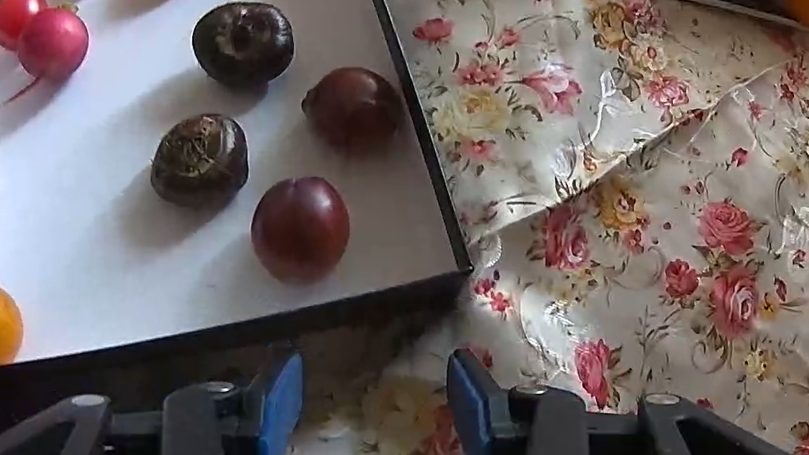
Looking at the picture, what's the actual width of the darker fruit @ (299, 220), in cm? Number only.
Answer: 3.6
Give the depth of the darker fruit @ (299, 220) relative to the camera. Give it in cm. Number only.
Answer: 21.2
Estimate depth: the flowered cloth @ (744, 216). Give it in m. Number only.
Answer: 0.235
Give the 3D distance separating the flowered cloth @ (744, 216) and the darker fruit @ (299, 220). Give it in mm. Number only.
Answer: 195
